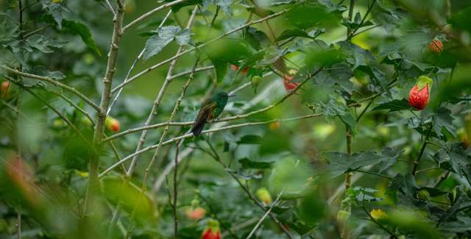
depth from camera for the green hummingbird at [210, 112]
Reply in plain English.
1.40 meters from the camera.
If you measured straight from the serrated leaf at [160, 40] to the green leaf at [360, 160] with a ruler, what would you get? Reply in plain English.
The distance is about 0.36 meters.
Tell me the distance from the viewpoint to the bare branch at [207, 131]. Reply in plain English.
Looks like 1.31 meters.
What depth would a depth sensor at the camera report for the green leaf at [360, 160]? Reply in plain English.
Estimated at 1.28 meters.
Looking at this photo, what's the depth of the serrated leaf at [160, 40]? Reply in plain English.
Roughly 1.25 meters from the viewpoint.
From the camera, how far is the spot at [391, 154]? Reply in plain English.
Roughly 1.31 meters from the viewpoint.
